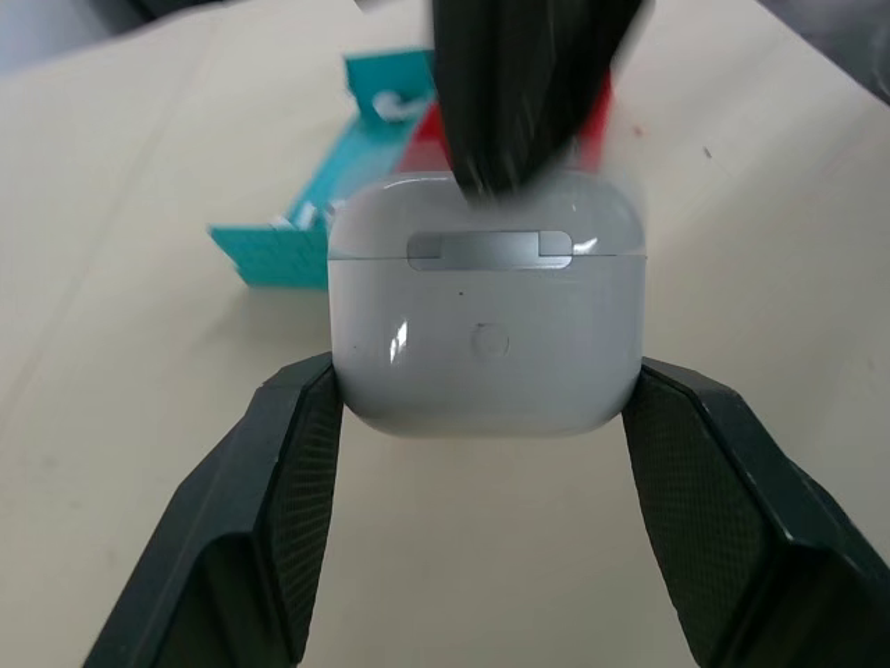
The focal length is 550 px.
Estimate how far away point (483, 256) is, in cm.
8.5
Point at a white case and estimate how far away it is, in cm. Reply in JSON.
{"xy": [486, 313], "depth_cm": 8.6}
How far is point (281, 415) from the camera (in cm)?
7.5
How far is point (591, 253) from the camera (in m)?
0.085
